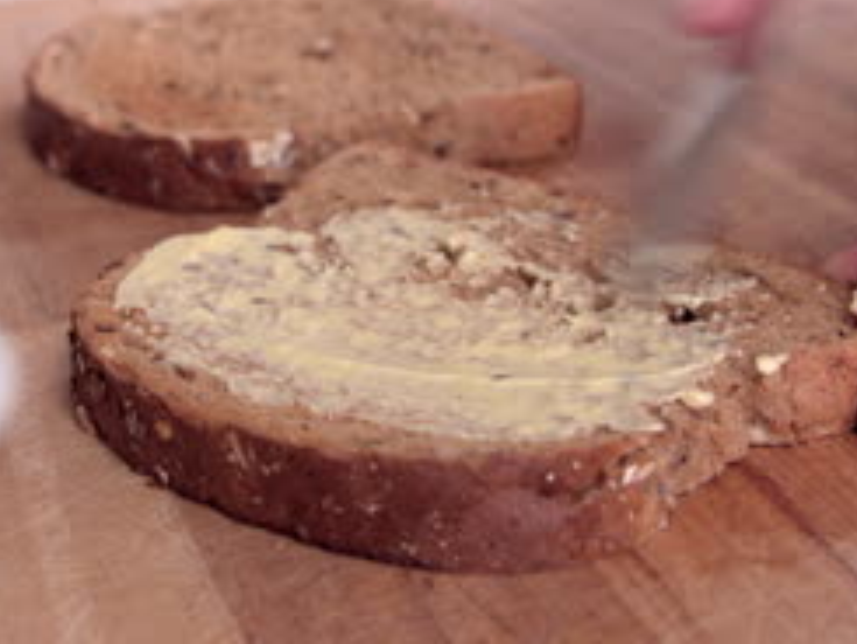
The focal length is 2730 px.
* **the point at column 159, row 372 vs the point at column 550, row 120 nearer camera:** The point at column 159, row 372
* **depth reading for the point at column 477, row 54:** 555 millimetres
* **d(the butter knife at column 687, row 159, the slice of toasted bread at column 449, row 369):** 76 millimetres
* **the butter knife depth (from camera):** 474 millimetres
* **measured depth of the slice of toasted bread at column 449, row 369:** 420 millimetres
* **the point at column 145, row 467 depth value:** 420 millimetres
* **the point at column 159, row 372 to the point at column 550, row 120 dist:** 136 millimetres
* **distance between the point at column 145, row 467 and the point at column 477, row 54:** 161 millimetres
